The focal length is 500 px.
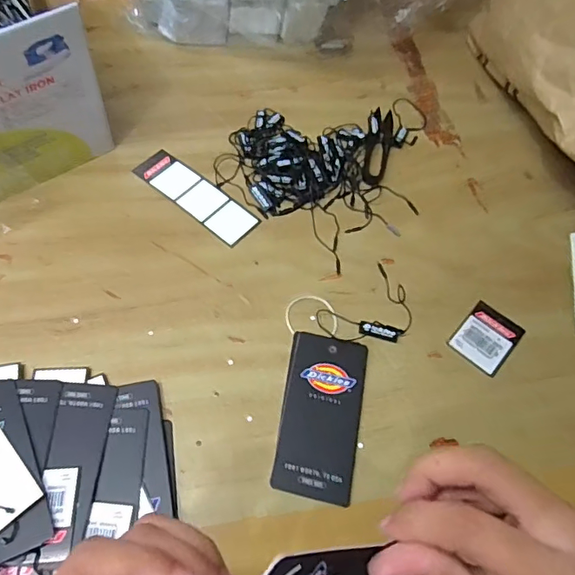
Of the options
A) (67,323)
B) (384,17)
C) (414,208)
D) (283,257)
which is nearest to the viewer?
(67,323)

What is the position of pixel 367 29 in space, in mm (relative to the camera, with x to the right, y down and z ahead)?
(85, -280, 552)

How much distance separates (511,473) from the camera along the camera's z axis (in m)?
0.193

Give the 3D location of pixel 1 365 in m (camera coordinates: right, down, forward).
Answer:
(-0.197, 0.054, 0.321)

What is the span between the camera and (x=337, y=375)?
0.347 metres

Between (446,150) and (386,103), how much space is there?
0.078 meters

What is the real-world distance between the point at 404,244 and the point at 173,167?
0.208 metres

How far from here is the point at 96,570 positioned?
14.3 centimetres

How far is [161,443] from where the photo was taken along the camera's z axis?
1.011 ft

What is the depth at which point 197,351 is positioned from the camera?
34.7 cm

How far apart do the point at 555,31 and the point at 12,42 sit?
398mm

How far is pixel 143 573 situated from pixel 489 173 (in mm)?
435

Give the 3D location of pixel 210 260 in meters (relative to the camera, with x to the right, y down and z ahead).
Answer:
(-0.062, -0.021, 0.388)

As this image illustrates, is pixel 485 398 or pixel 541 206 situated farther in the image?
pixel 541 206

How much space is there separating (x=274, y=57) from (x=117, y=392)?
38.2 centimetres

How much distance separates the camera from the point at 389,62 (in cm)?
53.9

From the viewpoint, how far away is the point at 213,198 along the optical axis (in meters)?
0.418

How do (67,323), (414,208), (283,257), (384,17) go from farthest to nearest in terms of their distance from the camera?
1. (384,17)
2. (414,208)
3. (283,257)
4. (67,323)

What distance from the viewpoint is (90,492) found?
281mm

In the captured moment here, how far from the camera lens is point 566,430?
13.88 inches

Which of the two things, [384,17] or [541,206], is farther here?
[384,17]

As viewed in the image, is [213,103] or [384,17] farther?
[384,17]

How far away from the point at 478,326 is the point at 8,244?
0.367 meters
